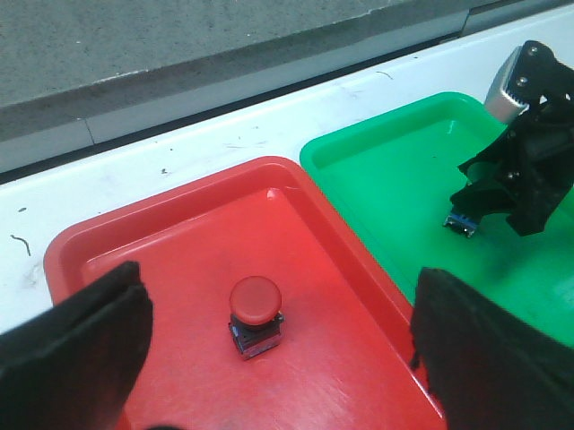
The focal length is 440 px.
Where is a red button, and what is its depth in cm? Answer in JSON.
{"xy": [256, 297], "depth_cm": 32.0}
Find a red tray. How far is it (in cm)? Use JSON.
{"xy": [254, 219], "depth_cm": 45.9}
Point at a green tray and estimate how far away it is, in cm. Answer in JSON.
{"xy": [386, 169], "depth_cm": 51.4}
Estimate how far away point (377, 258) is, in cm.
40.8
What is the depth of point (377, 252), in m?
0.41
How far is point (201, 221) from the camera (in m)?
0.45
